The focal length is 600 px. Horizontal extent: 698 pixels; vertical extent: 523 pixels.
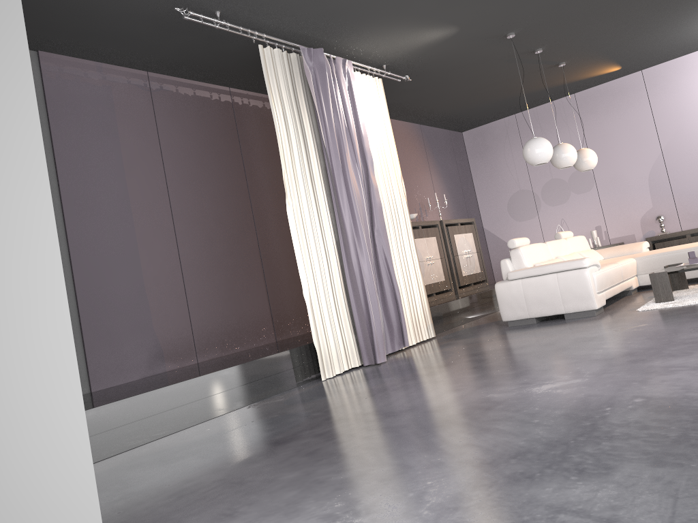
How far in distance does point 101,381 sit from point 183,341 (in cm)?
81

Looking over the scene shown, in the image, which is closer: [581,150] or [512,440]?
[512,440]

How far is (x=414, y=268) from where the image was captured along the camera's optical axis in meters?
6.28

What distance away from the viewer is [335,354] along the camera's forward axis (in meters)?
5.01

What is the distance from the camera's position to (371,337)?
5180 millimetres

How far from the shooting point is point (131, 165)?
17.1 feet

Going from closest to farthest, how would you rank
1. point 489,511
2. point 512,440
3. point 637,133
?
1. point 489,511
2. point 512,440
3. point 637,133

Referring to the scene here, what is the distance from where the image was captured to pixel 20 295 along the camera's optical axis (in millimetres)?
2003

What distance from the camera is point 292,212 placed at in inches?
196

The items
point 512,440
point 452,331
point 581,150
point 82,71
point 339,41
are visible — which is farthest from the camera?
point 581,150

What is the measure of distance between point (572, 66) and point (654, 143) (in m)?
1.96

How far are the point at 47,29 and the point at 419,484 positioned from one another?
13.8 feet

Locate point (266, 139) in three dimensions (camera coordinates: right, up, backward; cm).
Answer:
(-91, 102, -665)

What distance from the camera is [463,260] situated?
8.83 meters

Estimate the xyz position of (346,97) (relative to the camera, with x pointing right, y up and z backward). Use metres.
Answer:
(-0.02, 1.26, -5.67)

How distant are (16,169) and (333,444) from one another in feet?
5.75

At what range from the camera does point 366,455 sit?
2.49 metres

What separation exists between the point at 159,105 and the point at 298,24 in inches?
59.4

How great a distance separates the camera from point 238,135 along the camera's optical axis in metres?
6.32

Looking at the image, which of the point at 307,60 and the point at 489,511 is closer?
the point at 489,511

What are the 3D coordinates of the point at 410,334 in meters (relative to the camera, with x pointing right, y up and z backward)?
(0.60, -1.01, -5.94)

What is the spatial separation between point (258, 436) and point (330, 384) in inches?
54.3

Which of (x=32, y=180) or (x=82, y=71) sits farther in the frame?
(x=82, y=71)
